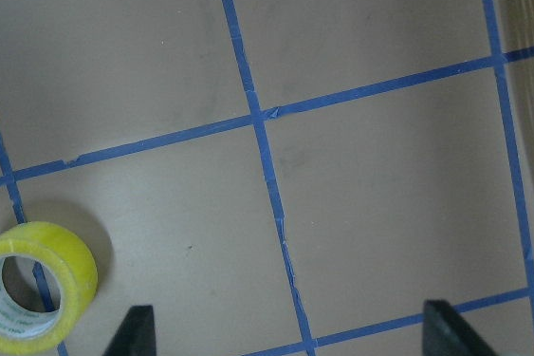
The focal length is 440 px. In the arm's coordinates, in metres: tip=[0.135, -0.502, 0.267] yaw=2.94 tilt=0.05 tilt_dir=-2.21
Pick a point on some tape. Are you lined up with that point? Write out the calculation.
Tape: at (11, 328)
Where the gripper would land: (260, 194)
Error right in the image ≈ -0.237 m
Error up in the image ≈ -0.116 m
Image right, in the arm's axes = (cos(yaw), sin(yaw)) = (cos(2.94), sin(2.94)) = (-0.980, 0.200)
Image up, in the arm's axes = (-sin(yaw), cos(yaw)) = (-0.200, -0.980)
Move = error right × image right + error up × image up = -0.237 × (-0.980, 0.200) + (-0.116) × (-0.200, -0.980) = (0.255, 0.066) m
New position = tip + move = (0.135, -0.502) + (0.255, 0.066) = (0.390, -0.436) m
Distance to move = √(0.255² + 0.066²) = 0.263 m
Lined up (within 0.02 m)? 0.263 ≥ 0.02, so no
